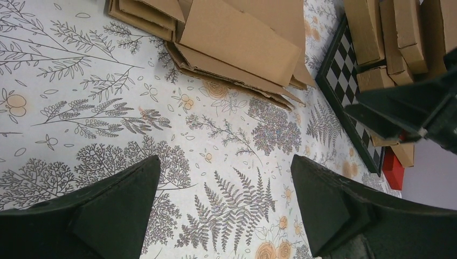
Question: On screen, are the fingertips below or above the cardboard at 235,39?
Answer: below

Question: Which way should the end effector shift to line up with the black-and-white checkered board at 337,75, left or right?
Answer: right

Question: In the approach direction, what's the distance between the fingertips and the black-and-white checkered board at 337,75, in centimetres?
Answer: 32.1

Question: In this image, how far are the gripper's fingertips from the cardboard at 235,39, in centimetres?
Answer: 17.9

